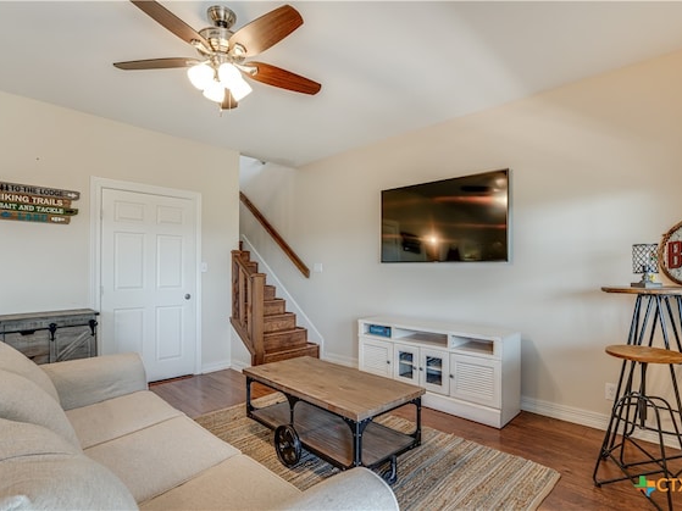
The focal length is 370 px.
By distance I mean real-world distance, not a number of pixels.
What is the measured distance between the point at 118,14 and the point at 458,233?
9.61 feet

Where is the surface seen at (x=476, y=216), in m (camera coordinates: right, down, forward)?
(1.22, -0.35, 3.32)

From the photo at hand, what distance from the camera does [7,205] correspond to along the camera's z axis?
3.09 metres

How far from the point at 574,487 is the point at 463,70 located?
108 inches

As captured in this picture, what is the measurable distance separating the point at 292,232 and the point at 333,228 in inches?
31.8

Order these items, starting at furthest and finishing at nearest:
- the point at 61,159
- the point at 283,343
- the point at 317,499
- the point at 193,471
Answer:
the point at 283,343 > the point at 61,159 > the point at 193,471 > the point at 317,499

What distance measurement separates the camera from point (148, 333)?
3909mm

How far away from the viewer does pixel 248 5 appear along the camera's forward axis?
80.4 inches

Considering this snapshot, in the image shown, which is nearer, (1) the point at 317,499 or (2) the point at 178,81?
(1) the point at 317,499

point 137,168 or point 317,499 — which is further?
point 137,168

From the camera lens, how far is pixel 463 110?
3.38m

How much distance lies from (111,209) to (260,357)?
2.13 metres

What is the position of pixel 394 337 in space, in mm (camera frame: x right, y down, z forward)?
(505, 767, 3485)

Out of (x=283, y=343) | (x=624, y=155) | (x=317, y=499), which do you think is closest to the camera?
(x=317, y=499)

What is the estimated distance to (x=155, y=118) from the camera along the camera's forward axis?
361 cm

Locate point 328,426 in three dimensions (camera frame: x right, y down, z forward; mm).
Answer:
(-79, 1119, 2443)

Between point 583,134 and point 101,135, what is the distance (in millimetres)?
4244

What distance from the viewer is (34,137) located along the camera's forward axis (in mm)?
3266

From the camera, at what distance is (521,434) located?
2.69m

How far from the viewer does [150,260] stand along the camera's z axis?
12.9 ft

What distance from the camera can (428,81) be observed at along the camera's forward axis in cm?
284

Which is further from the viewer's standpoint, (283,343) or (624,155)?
(283,343)

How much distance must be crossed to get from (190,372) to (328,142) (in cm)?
303
